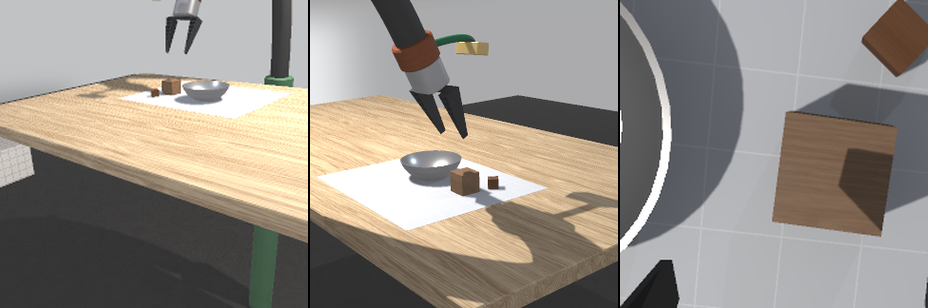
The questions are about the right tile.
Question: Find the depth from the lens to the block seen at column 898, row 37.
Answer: 23.1 cm or so.

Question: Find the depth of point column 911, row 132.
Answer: 25.4 cm or so.

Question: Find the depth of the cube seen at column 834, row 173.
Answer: 21.8 cm or so.

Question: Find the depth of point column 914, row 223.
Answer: 25.6 cm or so.

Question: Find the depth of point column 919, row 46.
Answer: 23.0 cm or so.

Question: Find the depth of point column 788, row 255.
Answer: 26.4 cm or so.

